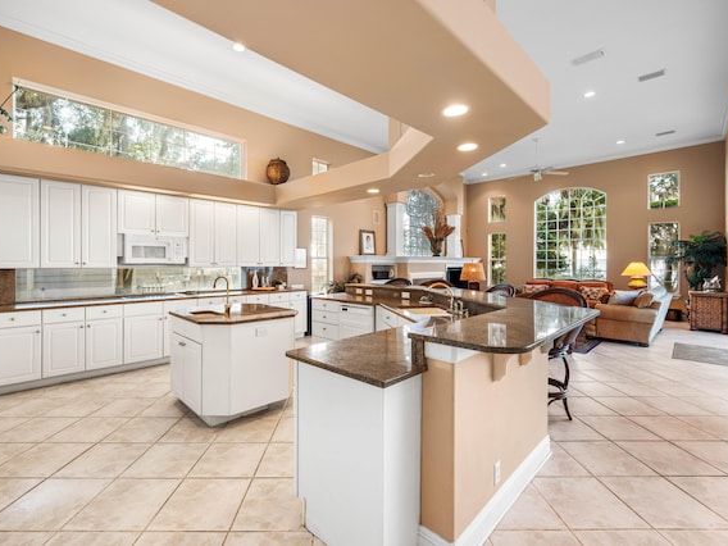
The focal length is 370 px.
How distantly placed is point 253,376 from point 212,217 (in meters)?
3.08

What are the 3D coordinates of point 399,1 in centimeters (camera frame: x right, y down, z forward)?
(13, -102, 138)

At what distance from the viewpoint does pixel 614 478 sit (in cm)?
236

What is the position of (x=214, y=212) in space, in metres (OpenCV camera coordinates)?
(-2.21, -0.89, 5.32)

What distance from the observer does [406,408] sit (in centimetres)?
162

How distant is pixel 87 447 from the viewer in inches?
102

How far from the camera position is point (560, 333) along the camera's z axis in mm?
1853

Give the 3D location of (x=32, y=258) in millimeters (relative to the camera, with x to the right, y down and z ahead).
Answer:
(-3552, -156, 3792)

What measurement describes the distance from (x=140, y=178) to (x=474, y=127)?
390 cm

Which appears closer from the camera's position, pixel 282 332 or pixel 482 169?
pixel 282 332

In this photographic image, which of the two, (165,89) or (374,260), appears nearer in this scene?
(165,89)

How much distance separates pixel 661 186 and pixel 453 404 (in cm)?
1000

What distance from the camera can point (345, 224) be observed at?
767 centimetres

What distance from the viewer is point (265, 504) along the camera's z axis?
2.02 m

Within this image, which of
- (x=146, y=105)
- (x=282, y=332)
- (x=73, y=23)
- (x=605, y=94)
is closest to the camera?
(x=282, y=332)

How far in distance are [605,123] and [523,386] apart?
7037 mm

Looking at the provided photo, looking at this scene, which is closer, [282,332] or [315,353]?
[315,353]

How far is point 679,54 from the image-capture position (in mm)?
4785

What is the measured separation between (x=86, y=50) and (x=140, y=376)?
3.94 m

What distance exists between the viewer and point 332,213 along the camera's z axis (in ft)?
24.2

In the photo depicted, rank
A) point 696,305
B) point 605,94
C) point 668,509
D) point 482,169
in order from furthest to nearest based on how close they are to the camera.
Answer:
point 482,169 > point 696,305 > point 605,94 > point 668,509

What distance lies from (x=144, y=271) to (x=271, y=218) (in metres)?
2.03

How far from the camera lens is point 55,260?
394 centimetres
